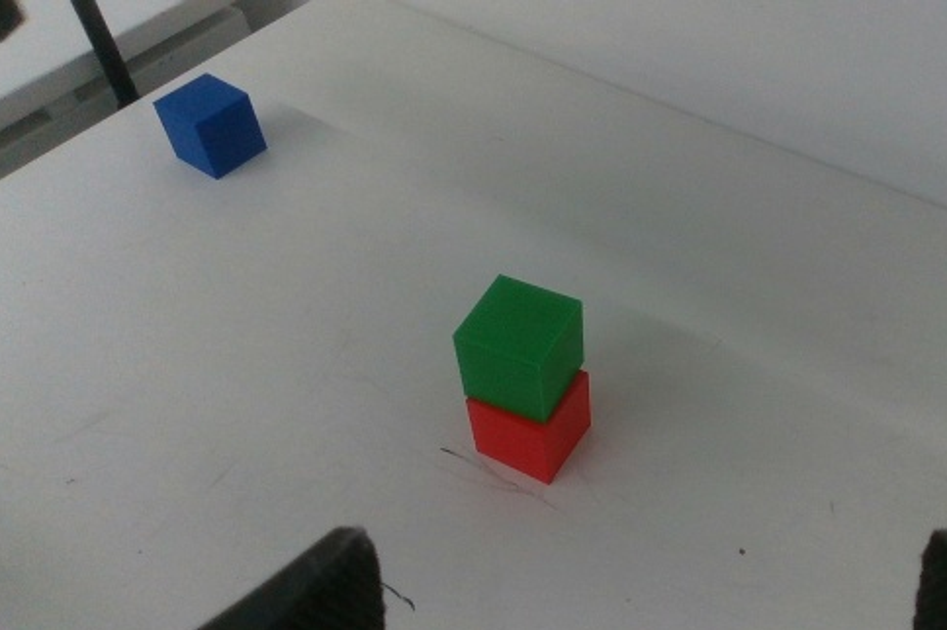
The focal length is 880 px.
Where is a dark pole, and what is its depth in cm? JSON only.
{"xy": [104, 36], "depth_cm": 75.2}
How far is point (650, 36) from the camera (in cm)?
72.5
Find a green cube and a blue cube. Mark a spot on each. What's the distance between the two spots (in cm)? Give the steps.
Green cube: pixel (521, 331), depth ≈ 45.1 cm
Blue cube: pixel (204, 110), depth ≈ 65.3 cm
Gap in the image plane ≈ 30.2 cm
Depth gap = 65.3 − 45.1 = 20.2 cm
Distance = √(gap in the image plane² + depth gap²) = √(30.2² + 20.2²) = 36.3 cm
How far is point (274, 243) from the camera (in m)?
0.639
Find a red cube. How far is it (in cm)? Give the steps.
Position in the image: (525, 443)
Edge pixels: (477, 449), (589, 420)
Size in pixels = √((589 − 477)² + (449 − 420)²) = 116 px
Actual size ≈ 6.8 cm
Depth = focal length × actual size ÷ size in pixels = 880 × 6.8 ÷ 116 = 51.6 cm
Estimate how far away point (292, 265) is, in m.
0.626
